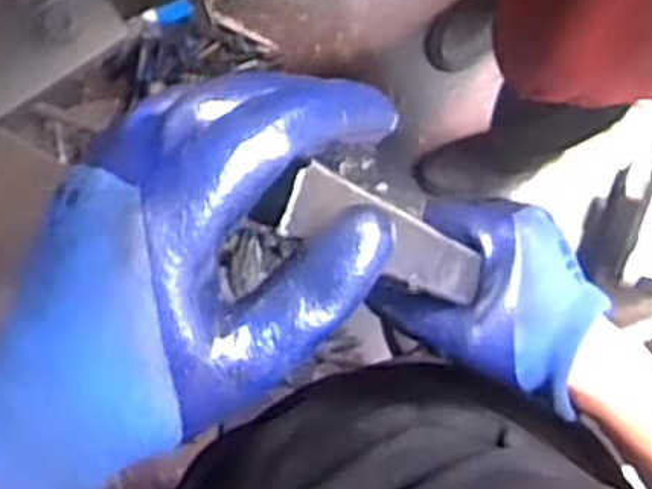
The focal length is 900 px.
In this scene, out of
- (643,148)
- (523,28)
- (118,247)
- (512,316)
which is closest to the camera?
(118,247)

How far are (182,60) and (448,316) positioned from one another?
1050 mm

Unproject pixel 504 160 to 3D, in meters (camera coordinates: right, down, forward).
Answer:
(0.268, -0.125, 1.335)

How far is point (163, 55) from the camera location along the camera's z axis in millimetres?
1407

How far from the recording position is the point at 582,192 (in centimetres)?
148.1

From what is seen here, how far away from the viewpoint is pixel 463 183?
1393 mm

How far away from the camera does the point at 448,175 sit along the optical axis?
1397mm

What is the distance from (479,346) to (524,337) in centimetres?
2.4

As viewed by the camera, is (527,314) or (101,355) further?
(527,314)

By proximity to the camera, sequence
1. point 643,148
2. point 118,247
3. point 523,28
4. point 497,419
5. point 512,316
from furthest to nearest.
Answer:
point 643,148, point 523,28, point 497,419, point 512,316, point 118,247

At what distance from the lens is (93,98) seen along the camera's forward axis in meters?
1.390

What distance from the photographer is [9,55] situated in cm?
47.6

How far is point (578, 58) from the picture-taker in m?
0.802

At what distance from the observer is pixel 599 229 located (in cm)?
143.4

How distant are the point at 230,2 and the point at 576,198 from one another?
0.658m

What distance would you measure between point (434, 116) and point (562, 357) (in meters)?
1.059

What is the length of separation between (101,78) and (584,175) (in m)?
0.792

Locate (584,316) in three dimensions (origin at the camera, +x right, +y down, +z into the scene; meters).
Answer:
(0.134, 0.037, 0.460)

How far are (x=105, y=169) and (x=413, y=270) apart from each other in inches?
5.94

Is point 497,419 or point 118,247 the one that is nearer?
point 118,247

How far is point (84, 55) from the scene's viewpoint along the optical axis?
0.477 m

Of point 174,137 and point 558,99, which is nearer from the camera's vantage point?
point 174,137

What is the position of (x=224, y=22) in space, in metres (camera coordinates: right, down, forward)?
(-0.165, -0.363, 1.474)
